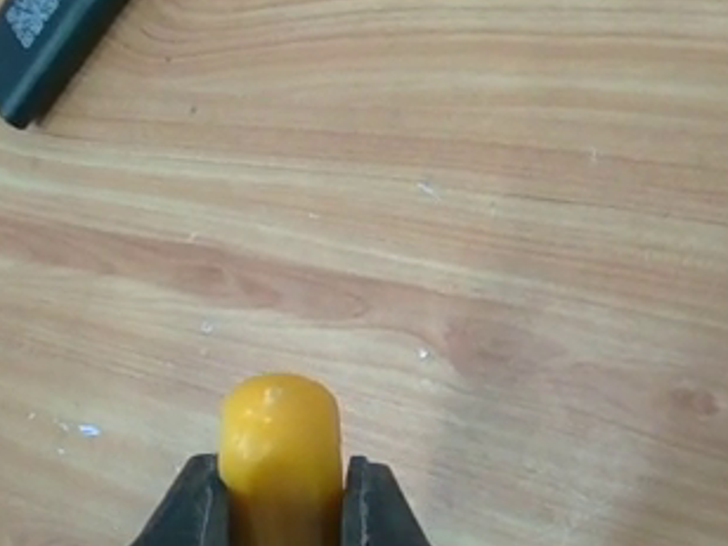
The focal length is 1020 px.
[request] How far from the camera would you say the spot at column 471, row 29 is?
[reply] Approximately 25.4 cm.
[request] How far from the camera would you say the spot at column 391, row 407 is?
[reply] Approximately 24.6 cm.
[request] How far from the camera would you say the spot at column 689, row 261 is?
[reply] Approximately 21.6 cm.
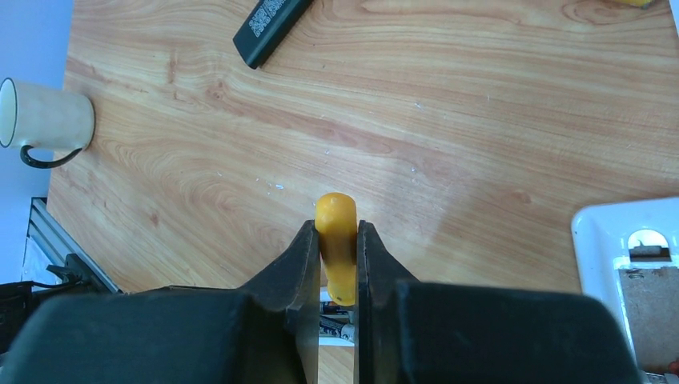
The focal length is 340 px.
[request] How far from the camera would you say the spot at column 490, row 167 is?
[reply] Approximately 19.2 cm.
[request] How far from the camera would you say the spot at column 560, row 256 is?
[reply] Approximately 17.2 cm.
[request] How far from the camera would you say the spot at column 480, row 92 is?
[reply] Approximately 19.5 cm.
